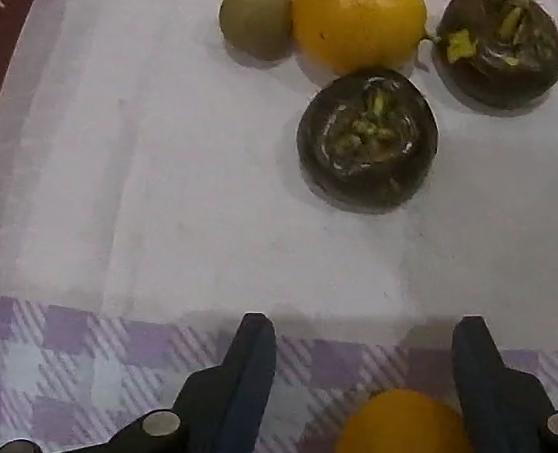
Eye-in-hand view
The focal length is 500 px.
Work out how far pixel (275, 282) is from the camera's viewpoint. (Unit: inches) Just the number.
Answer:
5.5
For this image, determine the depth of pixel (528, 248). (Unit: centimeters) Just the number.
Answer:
13.5
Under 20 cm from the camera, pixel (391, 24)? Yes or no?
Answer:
Yes.
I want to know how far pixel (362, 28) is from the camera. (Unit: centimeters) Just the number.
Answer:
13.3
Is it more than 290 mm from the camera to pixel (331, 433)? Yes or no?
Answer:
No.
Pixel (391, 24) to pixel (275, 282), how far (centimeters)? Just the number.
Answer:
8.0
